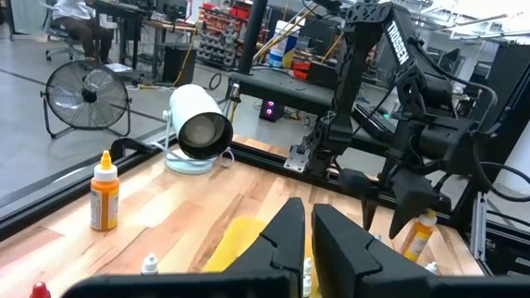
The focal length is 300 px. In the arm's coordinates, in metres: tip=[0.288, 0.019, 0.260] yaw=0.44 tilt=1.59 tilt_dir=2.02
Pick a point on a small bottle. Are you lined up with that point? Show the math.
Small bottle: at (430, 220)
Where the gripper would land if lowered straight down: below the picture
Error right in the picture ≈ 0.257 m
Error up in the picture ≈ 0.312 m
Picture right, in the arm's axes = (cos(yaw), sin(yaw)) = (cos(0.44), sin(0.44)) = (0.905, 0.426)
Picture up, in the arm's axes = (-sin(yaw), cos(yaw)) = (-0.426, 0.905)
Move = error right × picture right + error up × picture up = 0.257 × (0.905, 0.426) + 0.312 × (-0.426, 0.905) = (0.100, 0.392) m
Goal = tip + move = (0.288, 0.019) + (0.100, 0.392) = (0.388, 0.411) m
Distance to move = √(0.100² + 0.392²) = 0.405 m
Lined up (within 0.02 m)? 0.405 ≥ 0.02, so no
